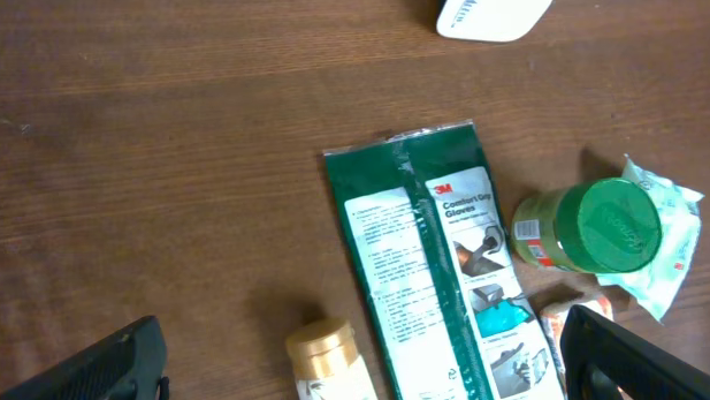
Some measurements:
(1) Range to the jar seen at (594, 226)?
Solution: 25.1 cm
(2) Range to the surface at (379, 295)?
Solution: 29.5 cm
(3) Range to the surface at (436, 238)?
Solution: 30.4 cm
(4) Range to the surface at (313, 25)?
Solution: 33.3 cm
